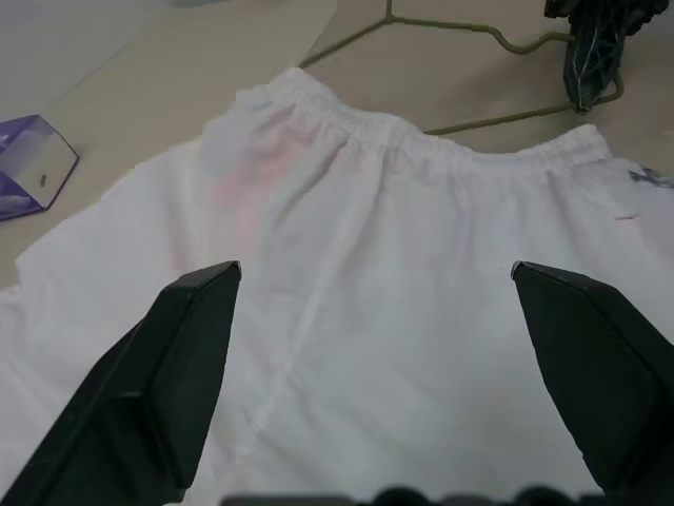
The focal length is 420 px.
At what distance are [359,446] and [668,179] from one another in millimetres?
233

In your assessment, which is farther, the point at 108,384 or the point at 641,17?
the point at 641,17

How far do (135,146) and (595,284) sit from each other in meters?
0.47

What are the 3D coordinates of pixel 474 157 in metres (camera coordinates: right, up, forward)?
(0.089, 0.062, 0.263)

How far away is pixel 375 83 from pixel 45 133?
13.29 inches

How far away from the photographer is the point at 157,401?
6.1cm

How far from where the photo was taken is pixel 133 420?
0.199 ft

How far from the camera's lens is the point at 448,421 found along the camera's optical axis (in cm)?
17.5

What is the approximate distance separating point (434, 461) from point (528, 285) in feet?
0.34

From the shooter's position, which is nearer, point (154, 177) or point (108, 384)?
point (108, 384)

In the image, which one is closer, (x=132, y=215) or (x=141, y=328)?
(x=141, y=328)

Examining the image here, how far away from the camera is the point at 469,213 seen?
23.7 centimetres

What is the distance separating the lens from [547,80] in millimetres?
342

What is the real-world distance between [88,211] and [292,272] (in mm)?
193

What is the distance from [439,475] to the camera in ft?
0.53

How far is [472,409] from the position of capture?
176 millimetres

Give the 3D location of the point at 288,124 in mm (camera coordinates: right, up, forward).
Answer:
(-36, 99, 314)

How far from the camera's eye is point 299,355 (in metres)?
0.21

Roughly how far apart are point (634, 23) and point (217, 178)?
30.1cm

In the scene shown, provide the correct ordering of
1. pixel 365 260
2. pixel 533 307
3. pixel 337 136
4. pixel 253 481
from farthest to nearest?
pixel 337 136 → pixel 365 260 → pixel 253 481 → pixel 533 307

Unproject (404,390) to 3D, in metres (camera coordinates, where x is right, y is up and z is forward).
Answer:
(0.031, -0.062, 0.187)

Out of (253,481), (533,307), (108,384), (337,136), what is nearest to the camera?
(108,384)

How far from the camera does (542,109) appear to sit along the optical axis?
0.32 metres
